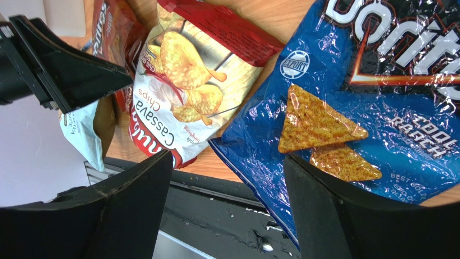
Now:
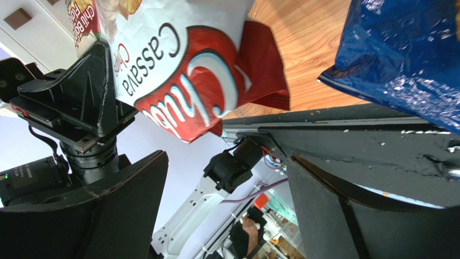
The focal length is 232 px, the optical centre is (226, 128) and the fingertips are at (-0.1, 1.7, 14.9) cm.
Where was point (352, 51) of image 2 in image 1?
[234, 133]
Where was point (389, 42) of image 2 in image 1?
[253, 136]
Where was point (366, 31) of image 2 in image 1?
[245, 125]
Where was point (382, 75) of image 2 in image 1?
[244, 153]
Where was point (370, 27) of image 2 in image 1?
[247, 124]
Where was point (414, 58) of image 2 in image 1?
[260, 150]
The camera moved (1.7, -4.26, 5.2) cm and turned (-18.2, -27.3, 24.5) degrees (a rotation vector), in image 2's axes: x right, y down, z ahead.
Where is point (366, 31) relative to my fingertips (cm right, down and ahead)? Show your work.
Same point in image 1: (245, 125)
Lens distortion: small, but the parallax is too slight for a reliable depth
Depth ≈ 14.8 cm
Right of the camera = (x − centre x) × depth ÷ focal length = (366 − 226) × 14.8 ÷ 232 = 8.9 cm
Down from the camera = (y − centre y) × depth ÷ focal length = (31 − 128) × 14.8 ÷ 232 = -6.2 cm
From the fingertips = (right, down, depth) − fingertips = (8.9, -6.2, 14.8) − (-0.1, 1.7, 14.9) = (9.0, -7.9, -0.1) cm
Is that point where the fingertips would close? no
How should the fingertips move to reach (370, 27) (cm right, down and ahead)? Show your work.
Same point in image 1: (247, 124)
Lens distortion: small, but the parallax is too slight for a reliable depth
Depth ≈ 14.5 cm
Right of the camera = (x − centre x) × depth ÷ focal length = (370 − 226) × 14.5 ÷ 232 = 9.0 cm
Down from the camera = (y − centre y) × depth ÷ focal length = (27 − 128) × 14.5 ÷ 232 = -6.3 cm
From the fingertips = (right, down, depth) − fingertips = (9.0, -6.3, 14.5) − (-0.1, 1.7, 14.9) = (9.1, -8.0, -0.4) cm
Is that point where the fingertips would close? no
